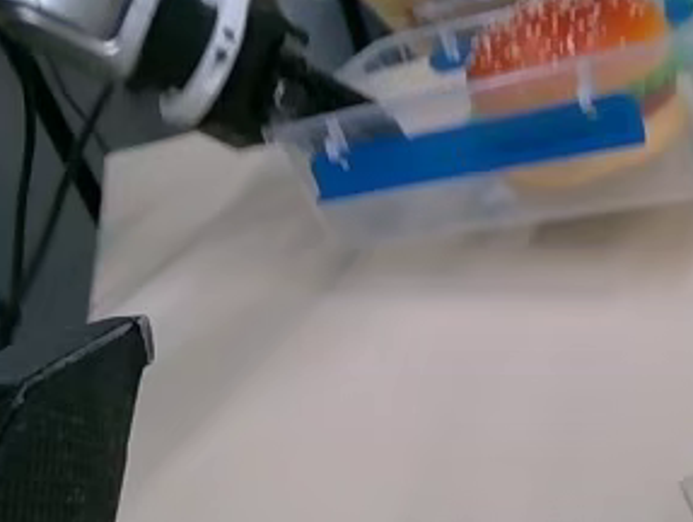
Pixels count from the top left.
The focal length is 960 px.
> Distance of the point at (13, 25) from the lens? A rough figure will do.
~42 cm
> Distance of the point at (481, 279) from the lens? A rough figure will do.
~43 cm
> Distance of the point at (228, 286) from the lens? A rough figure will do.
~49 cm
